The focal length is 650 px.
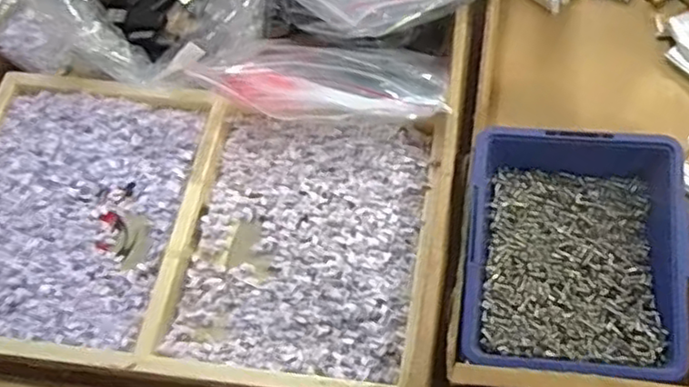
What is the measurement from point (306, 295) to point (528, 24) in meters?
0.27

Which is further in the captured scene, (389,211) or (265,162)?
(265,162)

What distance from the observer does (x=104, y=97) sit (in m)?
0.49

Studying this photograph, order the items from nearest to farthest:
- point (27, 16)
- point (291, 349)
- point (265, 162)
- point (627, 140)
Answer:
point (627, 140) → point (291, 349) → point (265, 162) → point (27, 16)

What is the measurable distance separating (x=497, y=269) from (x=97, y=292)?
25.5 cm

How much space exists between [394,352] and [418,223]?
82 mm

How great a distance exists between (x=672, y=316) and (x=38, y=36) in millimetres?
483

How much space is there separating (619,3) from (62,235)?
438 millimetres

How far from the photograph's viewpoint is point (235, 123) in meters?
0.47

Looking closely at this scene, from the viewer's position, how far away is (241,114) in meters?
0.47

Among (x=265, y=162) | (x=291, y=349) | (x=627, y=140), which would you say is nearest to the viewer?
(x=627, y=140)

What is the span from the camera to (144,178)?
1.545 ft

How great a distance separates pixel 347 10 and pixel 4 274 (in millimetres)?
269

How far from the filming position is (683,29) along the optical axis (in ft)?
1.46

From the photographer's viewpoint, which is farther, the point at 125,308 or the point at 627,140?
the point at 125,308

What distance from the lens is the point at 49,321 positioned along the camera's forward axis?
42.4cm

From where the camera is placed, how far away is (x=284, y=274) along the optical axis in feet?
1.39

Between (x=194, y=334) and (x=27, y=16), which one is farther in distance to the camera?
(x=27, y=16)

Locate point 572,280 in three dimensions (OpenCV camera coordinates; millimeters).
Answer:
(137, 53, 375)

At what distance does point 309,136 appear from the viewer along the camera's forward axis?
17.97 inches

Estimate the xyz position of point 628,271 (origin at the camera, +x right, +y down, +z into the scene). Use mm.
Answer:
(170, 47, 368)

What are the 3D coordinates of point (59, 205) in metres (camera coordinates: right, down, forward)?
(-0.188, 0.008, 0.466)

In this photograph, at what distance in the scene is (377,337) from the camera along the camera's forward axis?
38.4 centimetres
